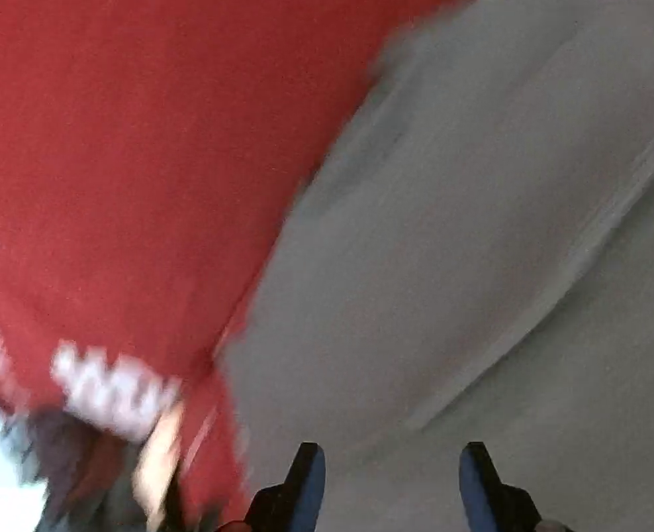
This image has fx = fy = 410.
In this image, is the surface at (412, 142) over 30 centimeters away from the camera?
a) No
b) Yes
a
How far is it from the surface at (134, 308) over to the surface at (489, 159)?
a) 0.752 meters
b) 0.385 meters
b
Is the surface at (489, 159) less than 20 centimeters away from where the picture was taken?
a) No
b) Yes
b
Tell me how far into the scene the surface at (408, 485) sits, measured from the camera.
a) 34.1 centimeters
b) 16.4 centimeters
b
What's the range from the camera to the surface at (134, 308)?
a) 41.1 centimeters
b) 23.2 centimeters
a
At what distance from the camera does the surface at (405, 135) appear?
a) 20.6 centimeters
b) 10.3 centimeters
a
